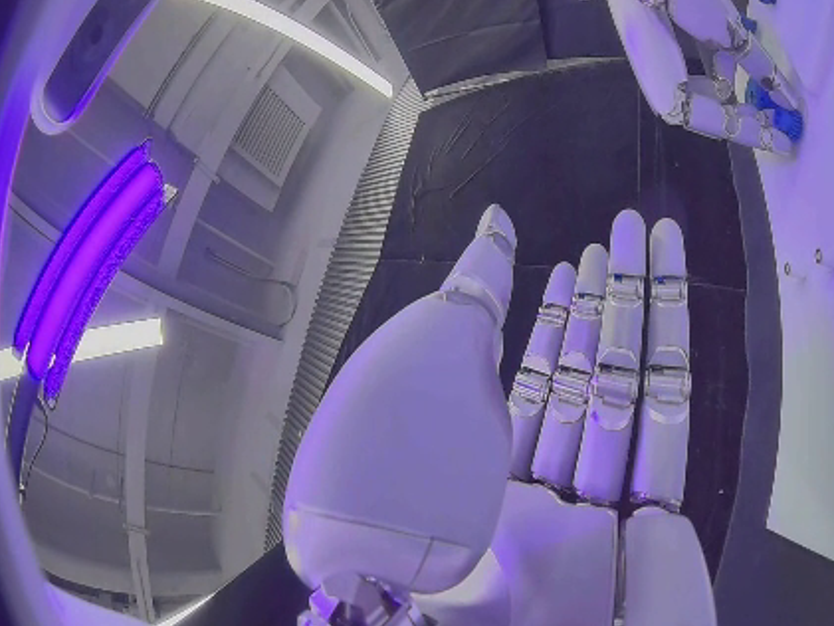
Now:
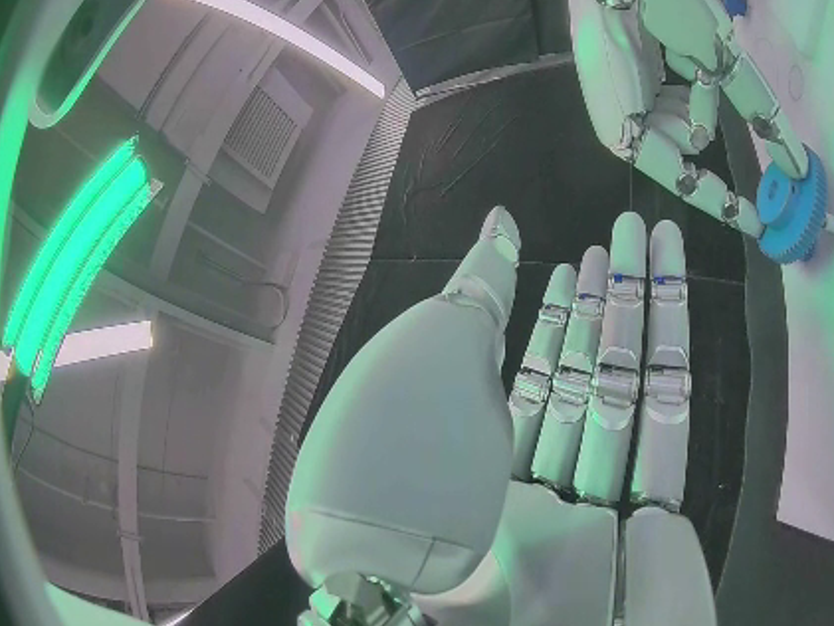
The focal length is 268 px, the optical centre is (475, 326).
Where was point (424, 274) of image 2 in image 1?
[432, 275]
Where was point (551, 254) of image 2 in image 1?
[552, 255]
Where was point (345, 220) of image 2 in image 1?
[353, 220]
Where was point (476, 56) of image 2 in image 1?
[484, 58]
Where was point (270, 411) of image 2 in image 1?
[278, 407]
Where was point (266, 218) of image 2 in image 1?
[274, 216]
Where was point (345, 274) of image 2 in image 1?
[354, 273]
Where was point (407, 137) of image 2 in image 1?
[415, 138]
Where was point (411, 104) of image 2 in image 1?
[419, 104]
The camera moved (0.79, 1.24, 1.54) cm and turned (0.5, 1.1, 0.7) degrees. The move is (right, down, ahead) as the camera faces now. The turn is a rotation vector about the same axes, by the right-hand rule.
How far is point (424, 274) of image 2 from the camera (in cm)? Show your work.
Match in image 1: (432, 275)
Lens distortion: too large to triangulate
Depth by eye ≈ 95.0 cm
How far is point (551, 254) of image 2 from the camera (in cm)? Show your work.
Match in image 1: (552, 255)
Lens distortion: too large to triangulate
Depth by eye ≈ 74.9 cm
